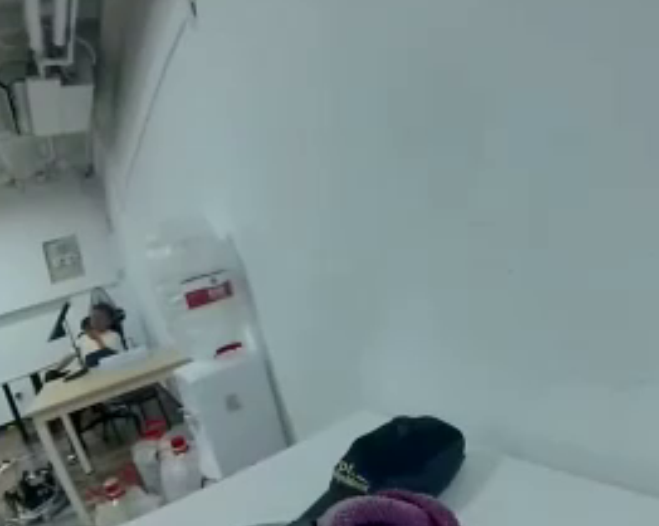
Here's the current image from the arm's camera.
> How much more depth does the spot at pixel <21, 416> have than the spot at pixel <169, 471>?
204.8 centimeters.
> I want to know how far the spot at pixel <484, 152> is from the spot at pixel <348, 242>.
36.3 centimeters.
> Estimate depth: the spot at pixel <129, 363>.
222.9 centimeters.
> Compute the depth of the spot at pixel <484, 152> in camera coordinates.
52.3 centimeters.
